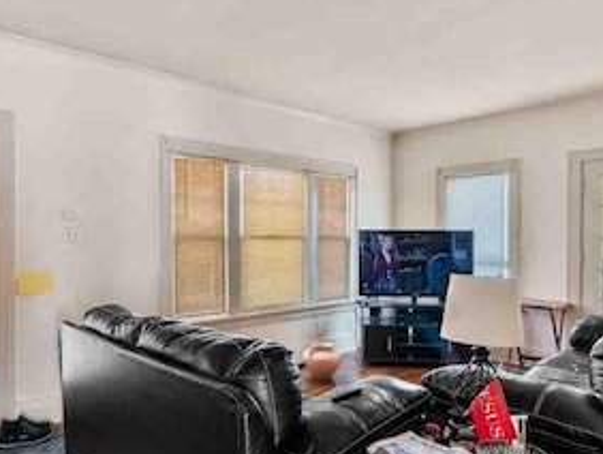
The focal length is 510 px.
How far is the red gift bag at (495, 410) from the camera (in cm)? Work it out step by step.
Edge pixels: (490, 379), (510, 441)
Actual span ~ 19.6 cm
Span in the image = sqrt((510 - 490)**2 + (441 - 379)**2) = 65 px
Distance from the camera = focal length * actual span / span in the image = 510 * 19.6 / 65 = 153.8 cm
